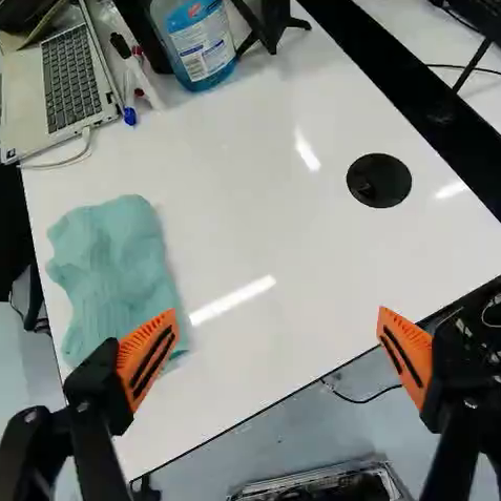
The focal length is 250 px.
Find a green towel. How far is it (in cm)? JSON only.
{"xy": [110, 267], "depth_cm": 30.8}
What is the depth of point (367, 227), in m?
0.331
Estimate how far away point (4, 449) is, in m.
0.085
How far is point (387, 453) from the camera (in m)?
0.893
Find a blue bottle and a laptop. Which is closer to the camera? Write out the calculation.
Blue bottle: at (191, 23), depth ≈ 34.0 cm
Laptop: at (59, 86), depth ≈ 45.4 cm
Depths: 34.0 < 45.4
Closer to the camera: blue bottle
